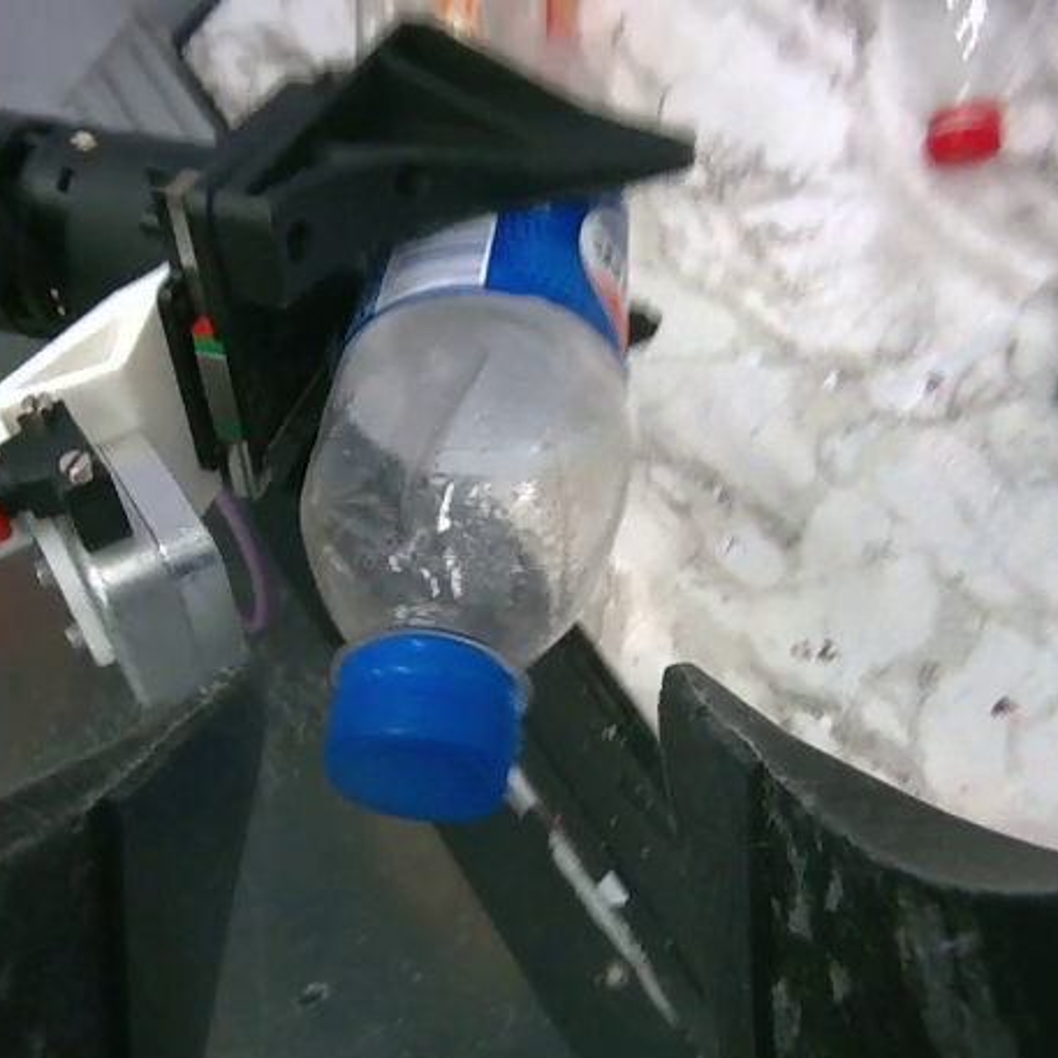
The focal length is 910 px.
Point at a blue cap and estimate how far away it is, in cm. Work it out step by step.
Pixel: (422, 723)
Endpoints: (328, 711), (519, 737)
Apparent span = √((519 - 328)² + (737 - 711)²) = 193 px
Real span ≈ 3.0 cm
Depth = focal length · real span / apparent span = 910 · 3.0 / 193 = 14.1 cm
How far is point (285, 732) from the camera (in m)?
0.57
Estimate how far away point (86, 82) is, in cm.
67.6
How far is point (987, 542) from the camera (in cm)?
41.1
